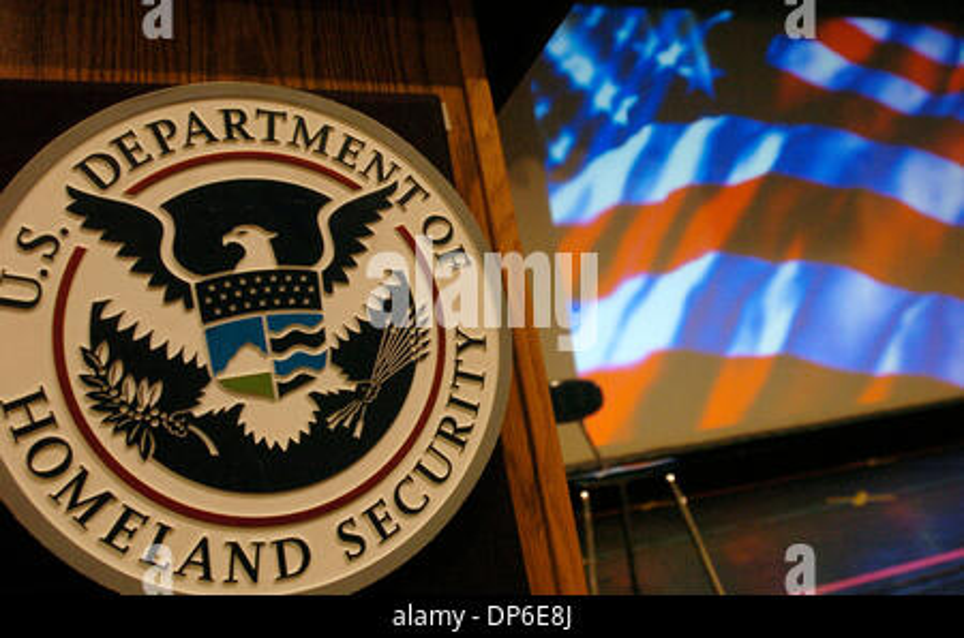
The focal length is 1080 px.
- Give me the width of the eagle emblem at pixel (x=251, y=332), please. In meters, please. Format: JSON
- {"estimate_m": 0.335}
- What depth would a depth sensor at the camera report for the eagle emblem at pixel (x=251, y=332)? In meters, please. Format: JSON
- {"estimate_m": 0.941}
